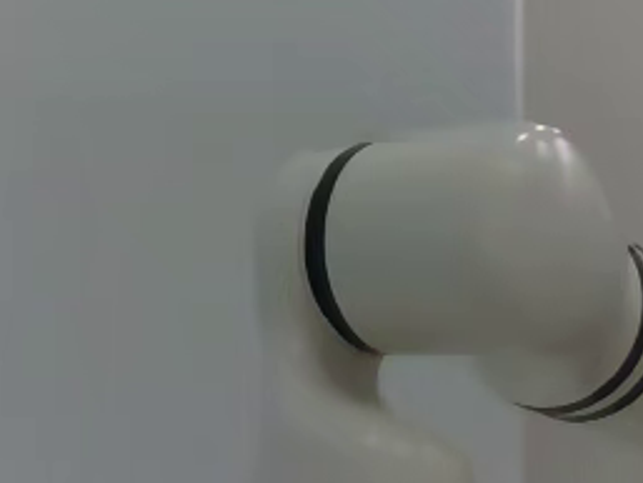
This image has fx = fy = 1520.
how far away is the point at (31,88) from the camera in this shot
Report lengths in cm. Just the number.
103.8
Depth check: which is nearer the camera, the point at (71,211) or the point at (619,101)?
point at (71,211)
So is the point at (216,1) further from the camera than 190 centimetres, would you say?
Nope.
distance from the point at (71,211) to the point at (216,1)? Report lengths in cm. Just the number.
17.4
Give me the depth of the point at (486,404). Report lengths in cm. Just the number.
94.9
The point at (58,203) is how far from the camera? Report lengths in cm. Just the number.
101.7
What distance is there between the point at (58,203) and the point at (486,404)? Report lengths in cm. Just the number.
31.2
What's the z-distance of the point at (78,361) from the camera? Report lengths in cm. Just the number.
99.2
